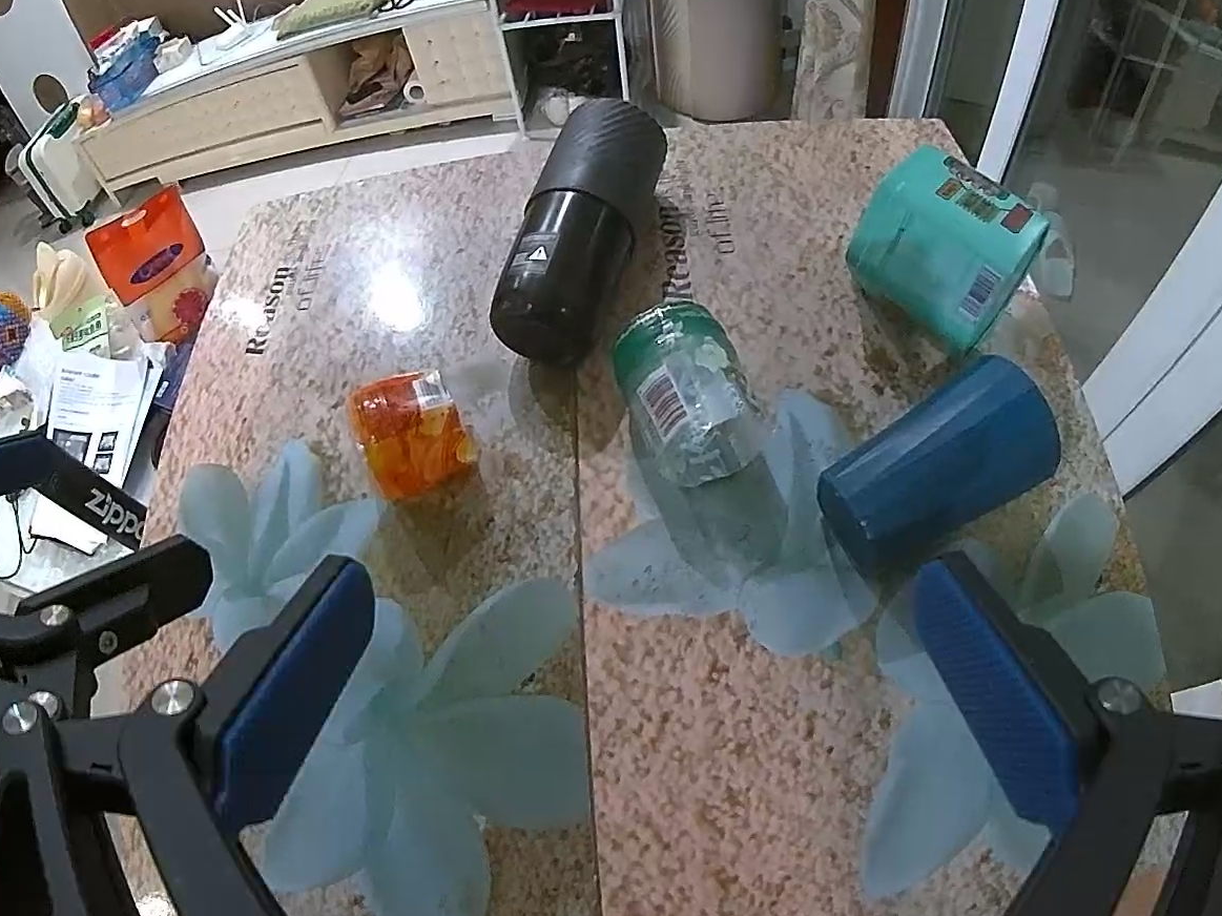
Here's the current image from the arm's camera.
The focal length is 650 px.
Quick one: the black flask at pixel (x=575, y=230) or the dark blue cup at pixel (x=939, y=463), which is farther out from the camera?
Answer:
black flask
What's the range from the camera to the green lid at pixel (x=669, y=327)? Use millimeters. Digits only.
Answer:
324
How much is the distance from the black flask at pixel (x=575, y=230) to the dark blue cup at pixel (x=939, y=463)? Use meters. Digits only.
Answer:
0.232
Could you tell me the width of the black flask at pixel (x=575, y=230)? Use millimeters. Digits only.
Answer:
72
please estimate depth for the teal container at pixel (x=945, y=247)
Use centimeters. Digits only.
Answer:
31.5
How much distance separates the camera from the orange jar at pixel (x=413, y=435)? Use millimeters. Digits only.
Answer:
313
